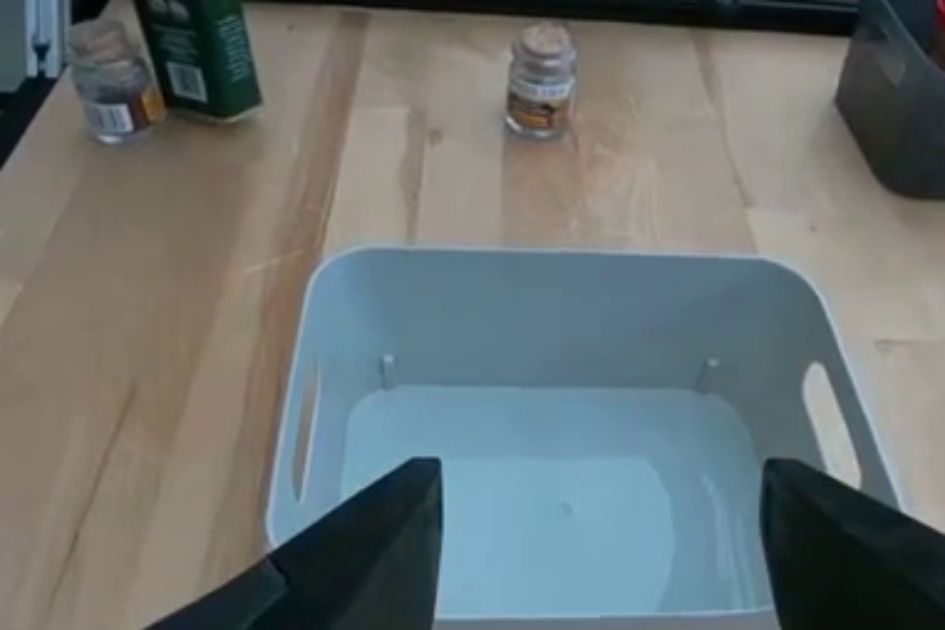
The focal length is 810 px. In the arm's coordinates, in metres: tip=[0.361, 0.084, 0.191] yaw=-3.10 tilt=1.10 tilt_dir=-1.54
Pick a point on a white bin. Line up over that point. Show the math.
White bin: pixel (546, 293)
Spot straight below the gripper: below the picture
Gap right in the picture ≈ -0.001 m
Gap up in the picture ≈ 0.177 m
Picture right, in the arm's axes = (cos(yaw), sin(yaw)) = (cos(-3.10), sin(-3.10)) = (-0.999, -0.042)
Picture up, in the arm's axes = (-sin(yaw), cos(yaw)) = (0.042, -0.999)
Move = gap right * picture right + gap up * picture up = -0.001 * (-0.999, -0.042) + 0.177 * (0.042, -0.999) = (0.008, -0.177) m
Target = tip + move = (0.361, 0.084) + (0.008, -0.177) = (0.369, -0.093) m
Distance to move = sqrt(0.008^2 + (-0.177)^2) = 0.177 m
Lined up to begin with (within 0.02 m)? 0.177 >= 0.02, so no
